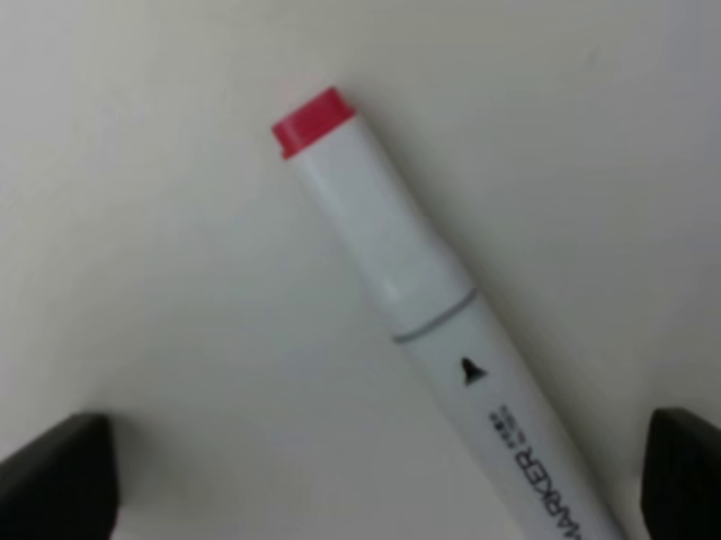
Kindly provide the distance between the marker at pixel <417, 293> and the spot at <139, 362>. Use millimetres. 49 millimetres
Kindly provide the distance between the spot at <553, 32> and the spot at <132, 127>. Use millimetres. 66 millimetres
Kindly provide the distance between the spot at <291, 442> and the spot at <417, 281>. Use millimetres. 41 millimetres
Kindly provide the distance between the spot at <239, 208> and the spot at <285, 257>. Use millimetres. 11 millimetres
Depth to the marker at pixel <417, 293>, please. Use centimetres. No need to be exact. 10 centimetres
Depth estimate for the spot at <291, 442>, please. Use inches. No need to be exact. 5 inches
